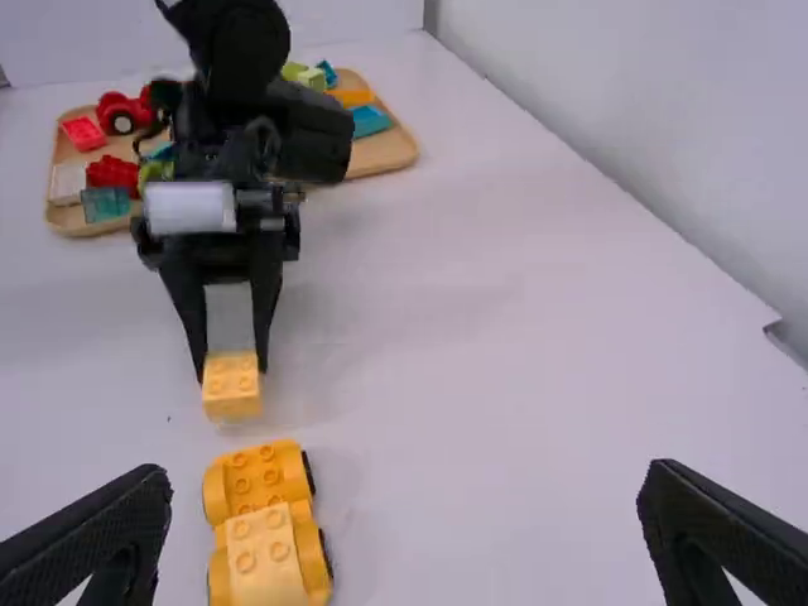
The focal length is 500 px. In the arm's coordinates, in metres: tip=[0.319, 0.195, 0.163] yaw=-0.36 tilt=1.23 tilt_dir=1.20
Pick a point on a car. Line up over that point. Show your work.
Car: at (256, 476)
Going straight down, the gripper lands: below the image
Error right in the image ≈ -0.083 m
Error up in the image ≈ 0.090 m
Image right, in the arm's axes = (cos(yaw), sin(yaw)) = (cos(-0.36), sin(-0.36)) = (0.936, -0.352)
Image up, in the arm's axes = (-sin(yaw), cos(yaw)) = (0.352, 0.936)
Move = error right × image right + error up × image up = -0.083 × (0.936, -0.352) + 0.090 × (0.352, 0.936) = (-0.046, 0.113) m
Goal = tip + move = (0.319, 0.195) + (-0.046, 0.113) = (0.273, 0.308) m
Length of the move = √((-0.046)² + 0.113²) = 0.122 m
Lined up to begin with (within 0.02 m)? 0.122 ≥ 0.02, so no
